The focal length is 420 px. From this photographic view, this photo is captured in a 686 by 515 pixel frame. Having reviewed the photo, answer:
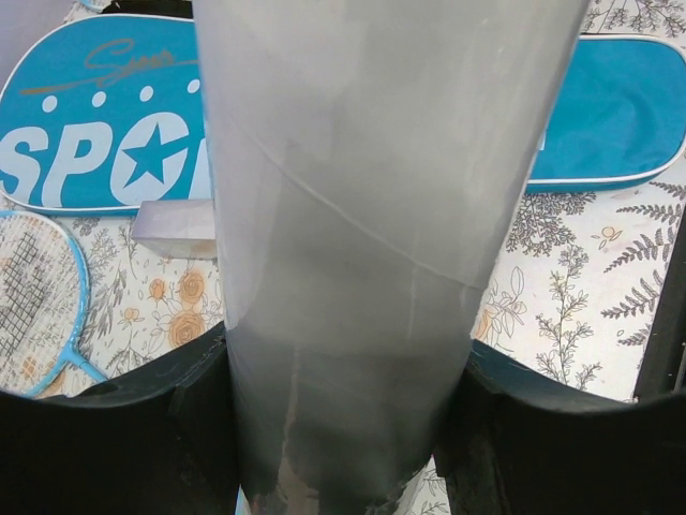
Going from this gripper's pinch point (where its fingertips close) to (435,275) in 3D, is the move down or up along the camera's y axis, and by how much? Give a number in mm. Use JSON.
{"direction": "up", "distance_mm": 17}

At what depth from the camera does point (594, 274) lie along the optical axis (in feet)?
0.919

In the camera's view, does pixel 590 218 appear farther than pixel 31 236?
No

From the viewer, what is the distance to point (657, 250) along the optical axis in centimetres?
27.1

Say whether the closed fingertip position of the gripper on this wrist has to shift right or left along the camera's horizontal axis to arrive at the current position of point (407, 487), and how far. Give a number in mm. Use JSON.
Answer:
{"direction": "right", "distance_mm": 17}

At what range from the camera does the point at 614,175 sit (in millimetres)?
272

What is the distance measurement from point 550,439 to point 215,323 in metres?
0.344

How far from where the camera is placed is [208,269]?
1.251 feet

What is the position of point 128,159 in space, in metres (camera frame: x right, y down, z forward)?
(-0.222, -0.105, 0.426)

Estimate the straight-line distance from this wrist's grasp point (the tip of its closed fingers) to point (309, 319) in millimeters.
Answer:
81

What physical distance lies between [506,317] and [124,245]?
364mm

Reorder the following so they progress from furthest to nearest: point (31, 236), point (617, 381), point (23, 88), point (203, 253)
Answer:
point (23, 88), point (31, 236), point (203, 253), point (617, 381)

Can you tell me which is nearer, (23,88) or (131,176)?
(131,176)

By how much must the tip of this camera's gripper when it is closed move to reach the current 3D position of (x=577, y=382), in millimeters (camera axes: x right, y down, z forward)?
(154, 60, 121)

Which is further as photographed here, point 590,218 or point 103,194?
point 103,194

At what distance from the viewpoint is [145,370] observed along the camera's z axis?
0.087 metres

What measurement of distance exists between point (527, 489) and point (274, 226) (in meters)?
0.057

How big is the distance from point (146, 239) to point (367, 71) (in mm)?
350

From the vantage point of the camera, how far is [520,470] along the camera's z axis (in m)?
0.064

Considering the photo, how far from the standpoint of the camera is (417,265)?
0.208 feet

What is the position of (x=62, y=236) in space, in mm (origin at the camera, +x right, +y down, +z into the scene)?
(-307, -27, 451)

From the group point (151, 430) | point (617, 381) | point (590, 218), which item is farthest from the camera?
point (590, 218)

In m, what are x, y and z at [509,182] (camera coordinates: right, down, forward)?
(0.025, -0.012, 0.063)

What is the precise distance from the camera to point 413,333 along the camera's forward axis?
70 mm

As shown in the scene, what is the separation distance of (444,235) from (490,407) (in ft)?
0.118

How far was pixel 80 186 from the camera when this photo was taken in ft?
1.425

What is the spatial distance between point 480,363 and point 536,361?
0.710 feet
